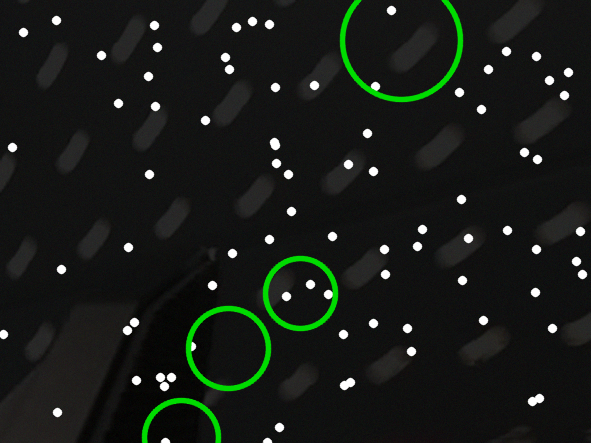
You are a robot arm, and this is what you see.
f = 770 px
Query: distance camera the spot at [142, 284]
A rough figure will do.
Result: ~3 in
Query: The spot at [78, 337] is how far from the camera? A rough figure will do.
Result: ~3 in
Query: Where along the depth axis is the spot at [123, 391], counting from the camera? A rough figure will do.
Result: ~3 in
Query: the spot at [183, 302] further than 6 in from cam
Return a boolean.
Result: false
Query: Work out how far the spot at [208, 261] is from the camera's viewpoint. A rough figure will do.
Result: ~4 in
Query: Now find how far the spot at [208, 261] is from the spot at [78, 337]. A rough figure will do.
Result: ~1 in
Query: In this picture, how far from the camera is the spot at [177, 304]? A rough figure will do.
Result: ~3 in
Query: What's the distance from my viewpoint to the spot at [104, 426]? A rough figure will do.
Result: ~3 in
